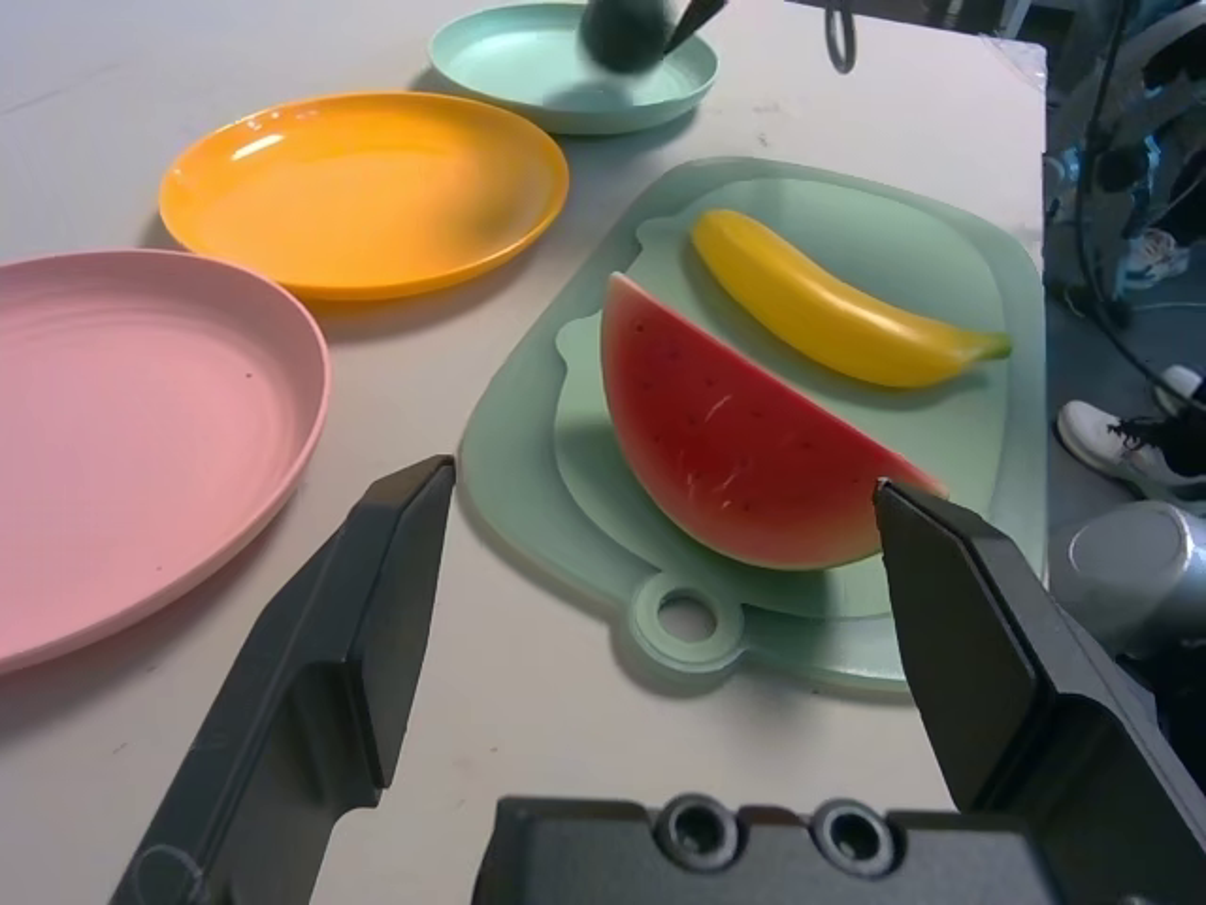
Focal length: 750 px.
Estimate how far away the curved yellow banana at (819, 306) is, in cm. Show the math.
Real span ≈ 13.6 cm
Edges: (698, 251), (961, 370)
Apparent span = √((961 - 698)² + (370 - 251)²) = 289 px
Depth = focal length · real span / apparent span = 750 · 13.6 / 289 = 35.3 cm
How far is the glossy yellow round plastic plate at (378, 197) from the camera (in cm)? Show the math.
Real span ≈ 19.9 cm
Edges: (161, 197), (564, 197)
Apparent span = 564 - 161 = 403 px
Depth = focal length · real span / apparent span = 750 · 19.9 / 403 = 37.0 cm
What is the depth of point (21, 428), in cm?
28.4
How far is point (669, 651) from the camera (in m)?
0.235
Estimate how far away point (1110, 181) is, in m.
1.452
